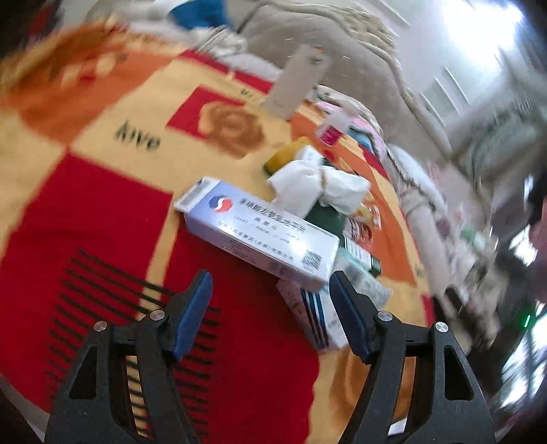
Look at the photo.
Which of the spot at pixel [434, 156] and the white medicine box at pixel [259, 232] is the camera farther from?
The spot at pixel [434, 156]
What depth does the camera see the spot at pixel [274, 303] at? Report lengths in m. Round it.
Roughly 0.15 m
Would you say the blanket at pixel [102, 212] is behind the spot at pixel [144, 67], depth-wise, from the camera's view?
No
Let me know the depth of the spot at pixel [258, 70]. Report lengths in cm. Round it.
Roughly 89 cm
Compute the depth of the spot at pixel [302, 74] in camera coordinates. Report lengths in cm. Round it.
Roughly 29 cm
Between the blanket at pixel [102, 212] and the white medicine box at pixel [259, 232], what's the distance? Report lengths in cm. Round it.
Roughly 12 cm
